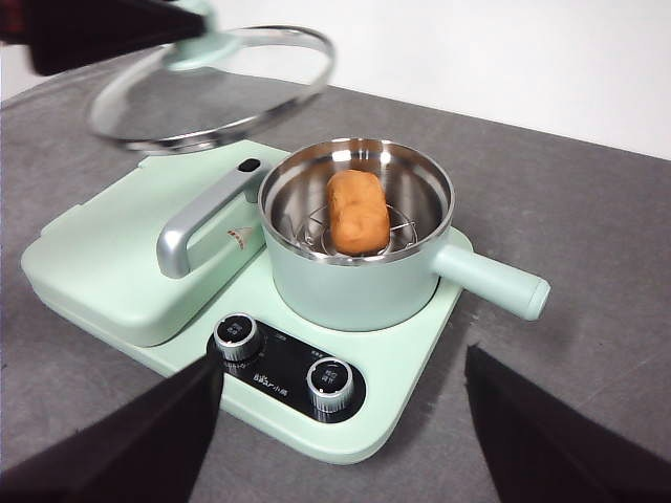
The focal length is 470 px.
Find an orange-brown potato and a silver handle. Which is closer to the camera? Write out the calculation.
Orange-brown potato: pixel (358, 204), depth ~ 37.1 cm
Silver handle: pixel (245, 178), depth ~ 42.0 cm
Compare the depths: 37.1 < 42.0
Closer: orange-brown potato
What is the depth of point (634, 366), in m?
0.418
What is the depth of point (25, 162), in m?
0.671
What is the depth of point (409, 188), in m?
0.419
